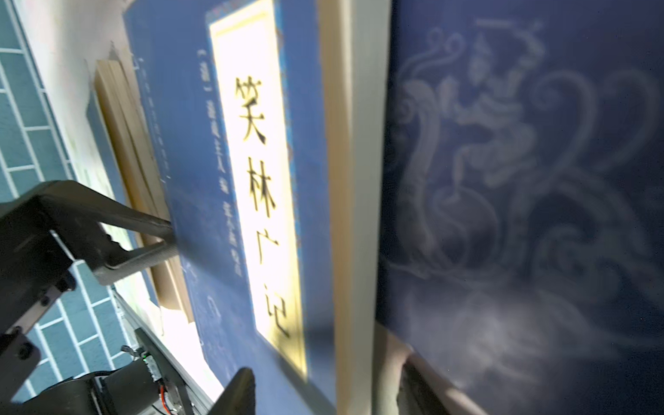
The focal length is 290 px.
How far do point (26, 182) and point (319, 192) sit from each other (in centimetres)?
71.2

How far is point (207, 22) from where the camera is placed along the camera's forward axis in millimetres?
85

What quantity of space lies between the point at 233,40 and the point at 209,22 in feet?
0.045

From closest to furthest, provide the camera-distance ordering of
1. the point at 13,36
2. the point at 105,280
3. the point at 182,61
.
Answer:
the point at 182,61 < the point at 105,280 < the point at 13,36

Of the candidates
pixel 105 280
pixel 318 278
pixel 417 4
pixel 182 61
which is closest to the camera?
pixel 417 4

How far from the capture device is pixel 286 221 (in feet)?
0.269

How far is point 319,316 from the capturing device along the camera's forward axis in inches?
3.28

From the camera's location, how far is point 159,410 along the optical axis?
406 mm

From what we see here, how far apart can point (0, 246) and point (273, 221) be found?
161mm

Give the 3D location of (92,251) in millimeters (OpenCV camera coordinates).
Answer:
(-145, 25, 168)

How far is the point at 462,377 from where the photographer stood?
0.070 meters

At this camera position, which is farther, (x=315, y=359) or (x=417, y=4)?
(x=315, y=359)

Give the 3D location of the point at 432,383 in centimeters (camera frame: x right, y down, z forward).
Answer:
(2.6, 4.3, 7.7)

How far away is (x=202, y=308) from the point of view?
17.2cm

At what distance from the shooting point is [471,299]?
6.3 cm

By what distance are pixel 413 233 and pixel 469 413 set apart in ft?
0.144

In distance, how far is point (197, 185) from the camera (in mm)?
123

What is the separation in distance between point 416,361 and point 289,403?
6.3cm

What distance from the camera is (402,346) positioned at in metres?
0.081

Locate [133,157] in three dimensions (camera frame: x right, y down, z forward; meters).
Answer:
(-0.139, -0.033, 0.197)

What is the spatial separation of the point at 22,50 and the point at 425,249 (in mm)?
761

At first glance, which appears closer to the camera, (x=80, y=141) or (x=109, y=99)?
(x=109, y=99)

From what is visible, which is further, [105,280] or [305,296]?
[105,280]
